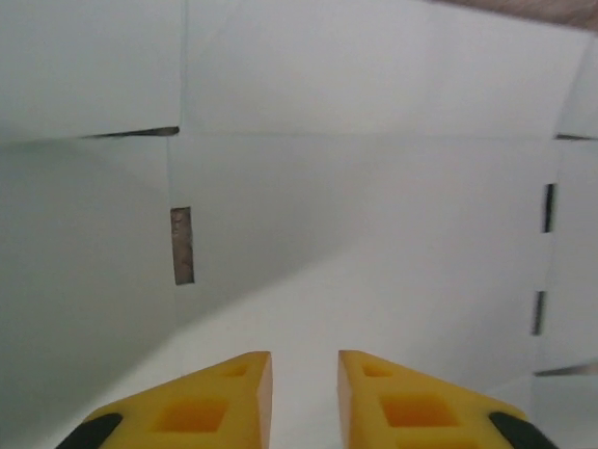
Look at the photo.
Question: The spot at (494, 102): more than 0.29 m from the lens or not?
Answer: no

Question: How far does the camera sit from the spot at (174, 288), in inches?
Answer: 4.2 in

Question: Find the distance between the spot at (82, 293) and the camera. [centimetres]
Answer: 9.7 cm

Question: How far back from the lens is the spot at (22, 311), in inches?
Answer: 3.6 in

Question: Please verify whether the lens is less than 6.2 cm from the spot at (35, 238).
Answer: no

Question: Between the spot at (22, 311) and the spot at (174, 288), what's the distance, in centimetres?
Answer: 3.4 cm

